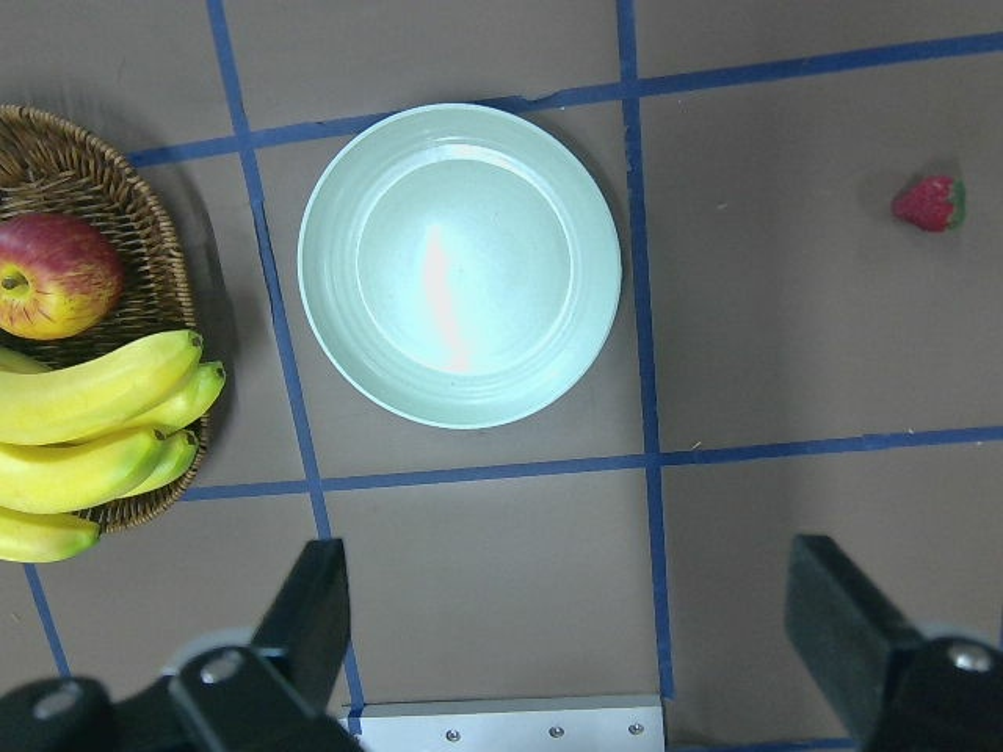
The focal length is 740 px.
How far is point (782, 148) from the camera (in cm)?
43.1
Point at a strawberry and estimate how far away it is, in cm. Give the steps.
Location: (931, 204)
Edges: (928, 177), (928, 231)
Span in pixels = 231 - 177 = 54 px
True span ≈ 3.0 cm
Distance = focal length × true span / span in pixels = 740 × 3.0 / 54 = 41.1 cm
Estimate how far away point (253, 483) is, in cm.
52.4
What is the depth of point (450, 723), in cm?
56.2
